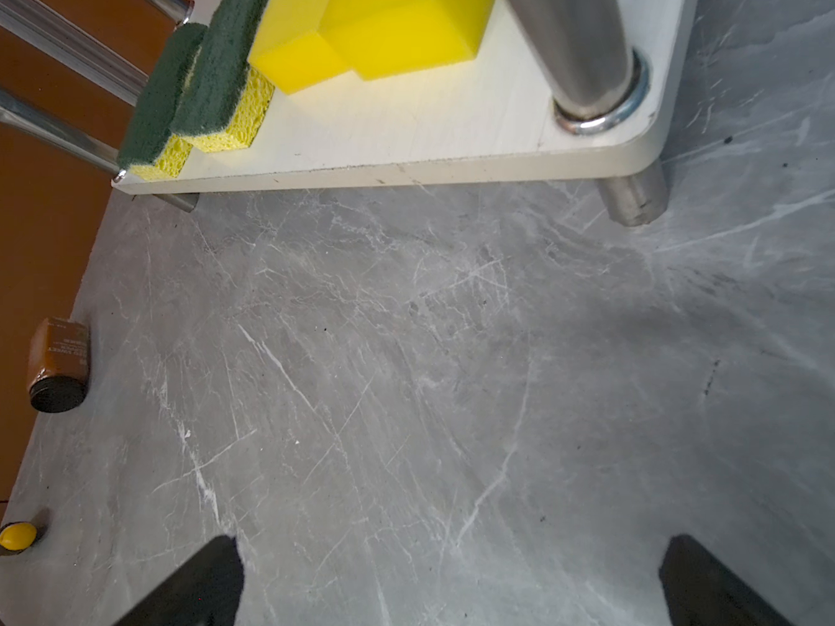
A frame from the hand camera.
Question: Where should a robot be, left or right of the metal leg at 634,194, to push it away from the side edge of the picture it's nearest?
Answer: right

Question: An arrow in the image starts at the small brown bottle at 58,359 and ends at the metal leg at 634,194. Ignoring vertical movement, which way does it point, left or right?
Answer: right

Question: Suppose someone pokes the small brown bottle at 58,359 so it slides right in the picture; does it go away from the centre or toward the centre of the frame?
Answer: toward the centre

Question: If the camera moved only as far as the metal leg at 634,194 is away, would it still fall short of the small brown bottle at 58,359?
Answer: yes

